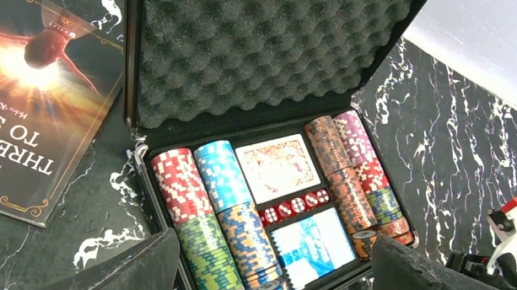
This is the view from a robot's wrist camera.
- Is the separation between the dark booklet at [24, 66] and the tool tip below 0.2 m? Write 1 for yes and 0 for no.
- 0
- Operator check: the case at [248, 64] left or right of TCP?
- Left.
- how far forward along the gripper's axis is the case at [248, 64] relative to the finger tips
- 9.1 in.
